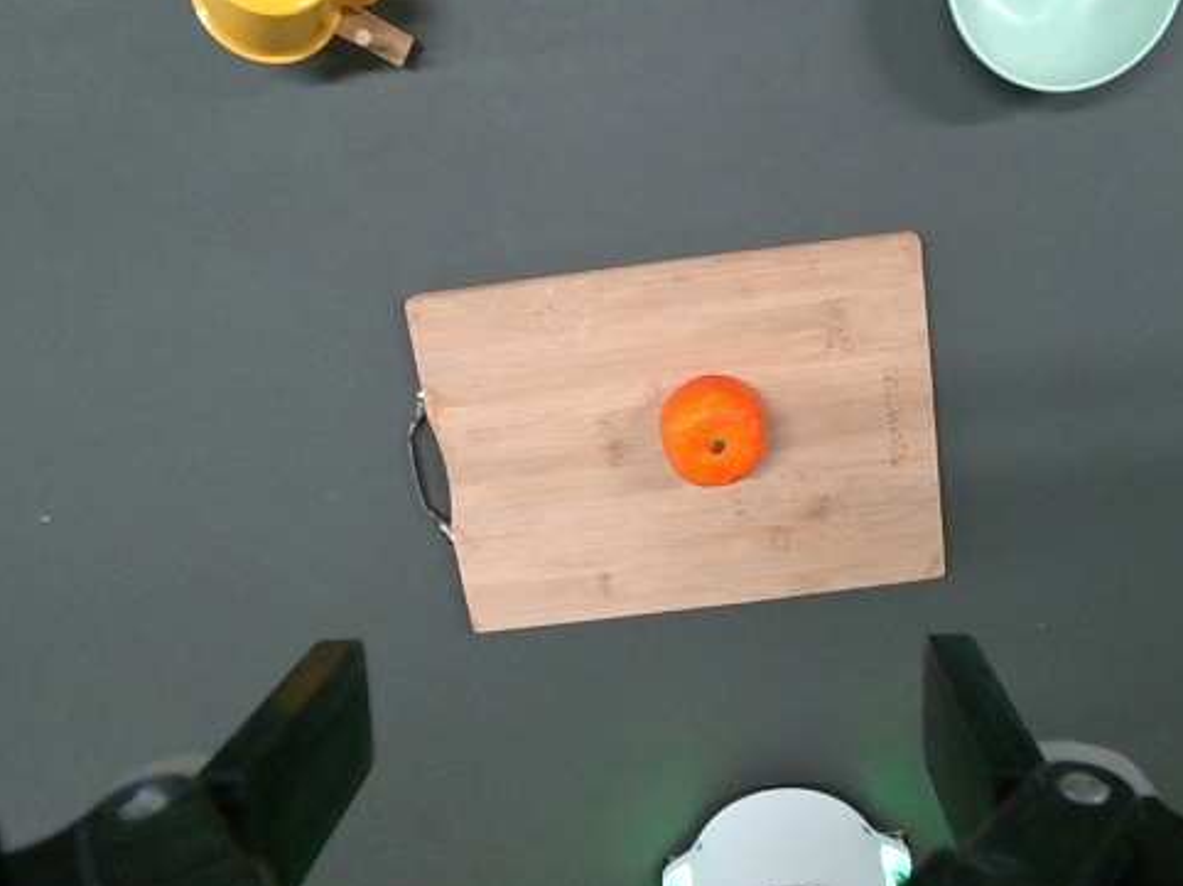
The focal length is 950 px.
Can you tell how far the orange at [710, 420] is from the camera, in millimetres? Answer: 568 mm
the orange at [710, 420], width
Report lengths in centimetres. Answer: 6.4 cm
